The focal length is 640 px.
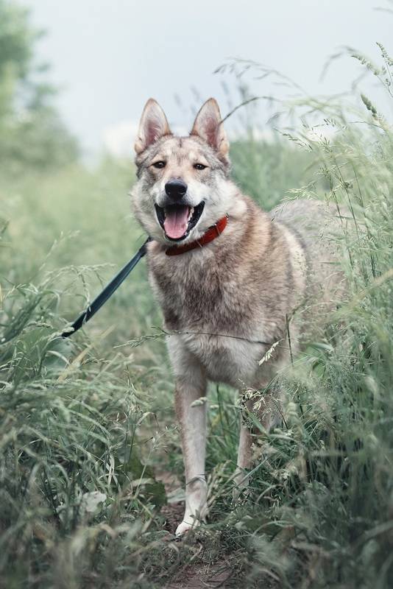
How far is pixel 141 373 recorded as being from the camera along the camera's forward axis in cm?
381

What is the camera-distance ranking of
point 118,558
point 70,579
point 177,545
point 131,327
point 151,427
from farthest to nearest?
point 131,327, point 151,427, point 177,545, point 118,558, point 70,579

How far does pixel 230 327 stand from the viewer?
9.90 feet

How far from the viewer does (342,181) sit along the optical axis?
7.75ft

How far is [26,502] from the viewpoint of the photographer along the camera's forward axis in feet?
6.75

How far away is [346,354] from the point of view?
231 centimetres

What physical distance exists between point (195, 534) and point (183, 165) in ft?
5.89

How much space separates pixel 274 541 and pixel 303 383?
21.4 inches

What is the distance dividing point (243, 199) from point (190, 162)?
1.12 ft

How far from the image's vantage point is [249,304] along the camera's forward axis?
304 cm

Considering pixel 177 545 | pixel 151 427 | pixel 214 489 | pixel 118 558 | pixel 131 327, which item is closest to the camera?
pixel 118 558

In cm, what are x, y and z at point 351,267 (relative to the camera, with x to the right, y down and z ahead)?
(55, -9, 226)

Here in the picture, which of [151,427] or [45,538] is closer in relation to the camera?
[45,538]

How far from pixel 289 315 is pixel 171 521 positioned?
4.36ft

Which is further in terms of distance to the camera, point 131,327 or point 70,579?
point 131,327

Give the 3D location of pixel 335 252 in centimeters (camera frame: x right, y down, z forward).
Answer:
(51, -15, 234)

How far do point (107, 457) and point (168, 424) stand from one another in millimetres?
1248

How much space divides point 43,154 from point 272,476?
2436 cm

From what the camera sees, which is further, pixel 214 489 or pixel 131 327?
pixel 131 327

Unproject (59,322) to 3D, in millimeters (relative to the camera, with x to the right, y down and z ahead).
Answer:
(-703, 145, 3285)

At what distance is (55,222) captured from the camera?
9602 millimetres

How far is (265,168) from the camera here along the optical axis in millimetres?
4891

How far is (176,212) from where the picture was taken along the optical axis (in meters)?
3.20
